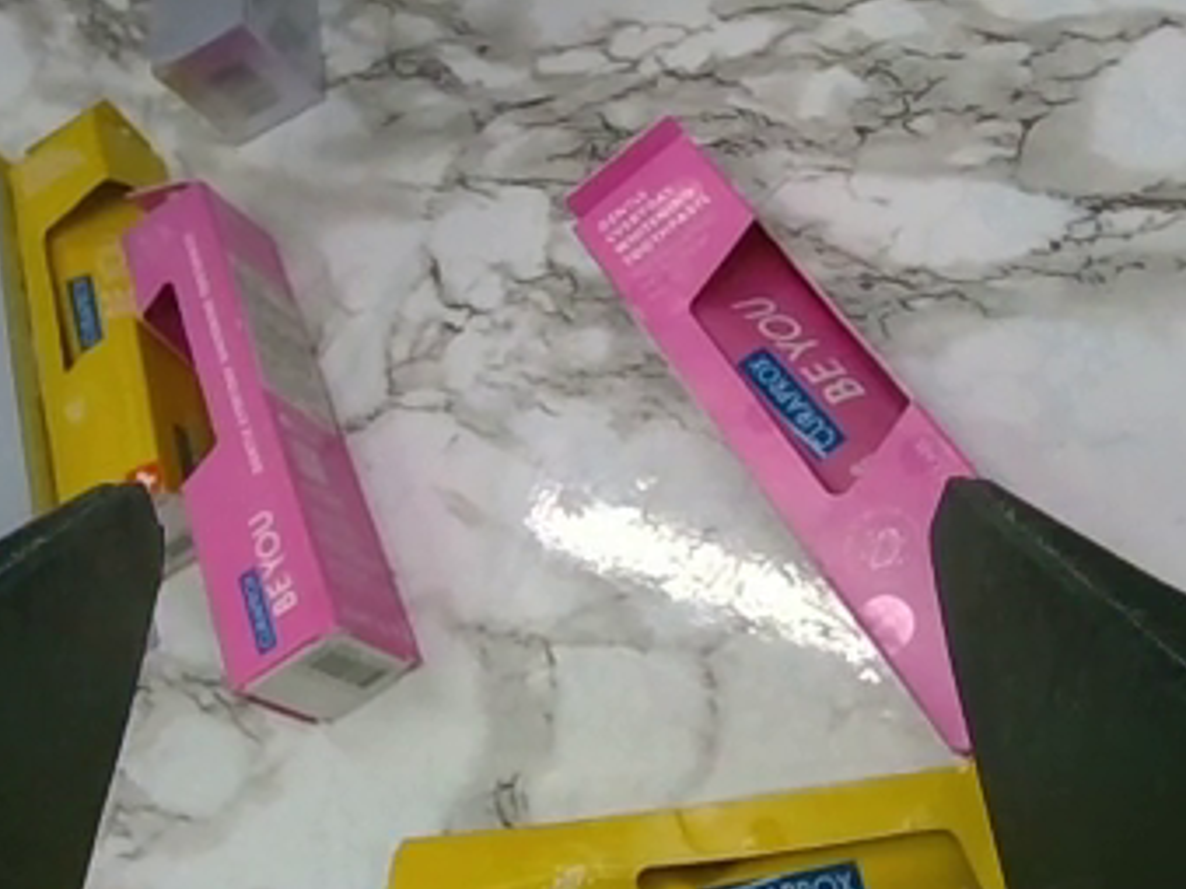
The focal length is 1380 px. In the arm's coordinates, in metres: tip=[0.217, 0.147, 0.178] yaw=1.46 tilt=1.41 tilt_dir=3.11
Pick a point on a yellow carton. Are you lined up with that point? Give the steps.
Yellow carton: at (858, 887)
Spot straight below the gripper: (879, 756)
Gap right in the picture ≈ -0.009 m
Gap up in the picture ≈ -0.021 m
Picture right, in the arm's axes = (cos(yaw), sin(yaw)) = (cos(1.46), sin(1.46)) = (0.111, 0.994)
Picture up, in the arm's axes = (-sin(yaw), cos(yaw)) = (-0.994, 0.111)
Move = gap right · picture right + gap up · picture up = -0.009 · (0.111, 0.994) + (-0.021) · (-0.994, 0.111) = (0.020, -0.011) m
New position = tip + move = (0.217, 0.147) + (0.020, -0.011) = (0.237, 0.136) m
Length of the move = √(0.020² + (-0.011)²) = 0.023 m
Lined up (within 0.02 m)? 0.023 ≥ 0.02, so no
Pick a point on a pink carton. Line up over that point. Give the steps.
Pink carton: at (820, 421)
Spot straight below the gripper: (879, 756)
Gap right in the picture ≈ -0.006 m
Gap up in the picture ≈ 0.072 m
Picture right, in the arm's axes = (cos(yaw), sin(yaw)) = (cos(1.46), sin(1.46)) = (0.111, 0.994)
Picture up, in the arm's axes = (-sin(yaw), cos(yaw)) = (-0.994, 0.111)
Move = gap right · picture right + gap up · picture up = -0.006 · (0.111, 0.994) + 0.072 · (-0.994, 0.111) = (-0.072, 0.002) m
New position = tip + move = (0.217, 0.147) + (-0.072, 0.002) = (0.145, 0.149) m
Length of the move = √((-0.072)² + 0.002²) = 0.072 m
Already lined up (within 0.02 m)? 0.072 ≥ 0.02, so no
